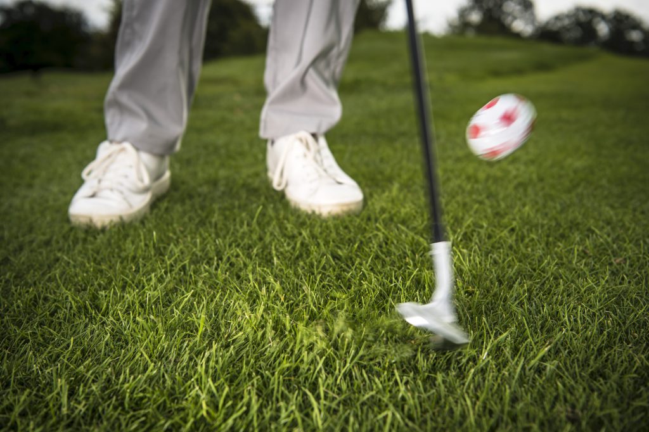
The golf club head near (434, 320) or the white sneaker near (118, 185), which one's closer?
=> the golf club head
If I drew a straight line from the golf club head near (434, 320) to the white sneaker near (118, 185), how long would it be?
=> 67.3 cm
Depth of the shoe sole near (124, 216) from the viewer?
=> 113.3 cm
